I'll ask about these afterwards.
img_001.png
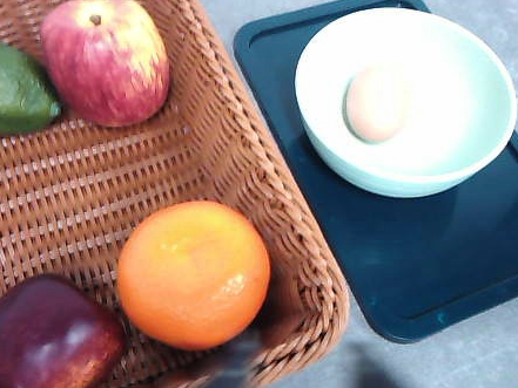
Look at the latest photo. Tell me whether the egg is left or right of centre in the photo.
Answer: right
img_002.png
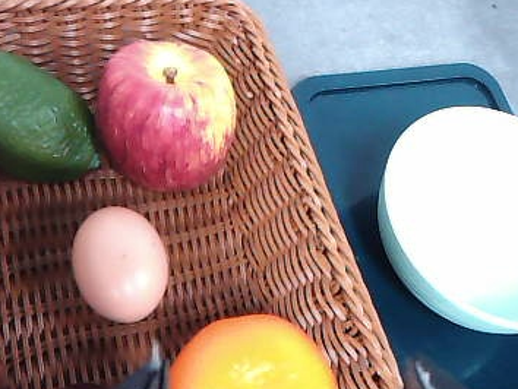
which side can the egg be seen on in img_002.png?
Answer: left
